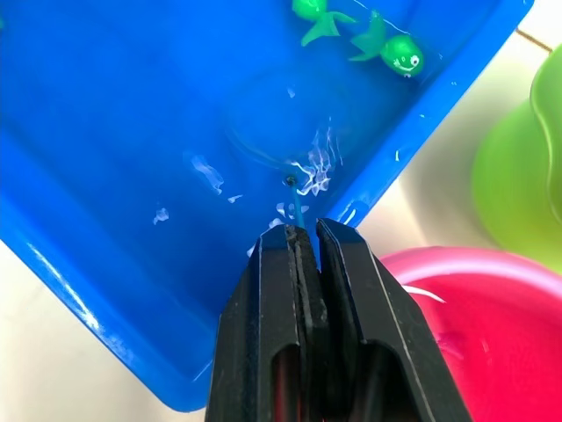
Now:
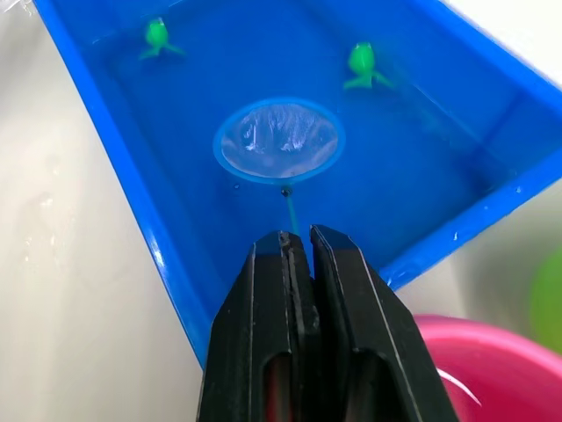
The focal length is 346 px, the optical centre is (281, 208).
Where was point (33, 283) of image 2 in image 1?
out of view
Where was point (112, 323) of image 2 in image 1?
[33, 363]
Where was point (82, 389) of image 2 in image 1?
out of view
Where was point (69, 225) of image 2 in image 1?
out of view
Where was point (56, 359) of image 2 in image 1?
out of view
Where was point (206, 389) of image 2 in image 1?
on the gripper
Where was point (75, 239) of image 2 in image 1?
out of view
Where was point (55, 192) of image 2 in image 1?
out of view
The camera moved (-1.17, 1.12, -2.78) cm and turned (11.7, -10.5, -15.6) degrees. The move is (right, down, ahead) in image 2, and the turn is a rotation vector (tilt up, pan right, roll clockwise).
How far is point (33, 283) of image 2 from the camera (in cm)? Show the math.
Match in image 1: out of view, so can't triangulate
Depth ≈ 21.2 cm
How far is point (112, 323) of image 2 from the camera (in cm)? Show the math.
Match in image 1: (33, 363)
Lens distortion: small
Without the rotation = (33, 363) rotated by (-11.7, 10.5, 15.6) degrees = (62, 365)
Disparity in x = 62 - 112 = -50 px
Pixels from centre = 62 - 281 = -219 px
Depth = (focal length · move right - pixels from centre · move ahead) / disparity = (346 · (-1.17) - (-219) · (-2.78)) / (-50) = (-404.82 - 608.82) / (-50) = -1013.64 / (-50) = 20.3 cm
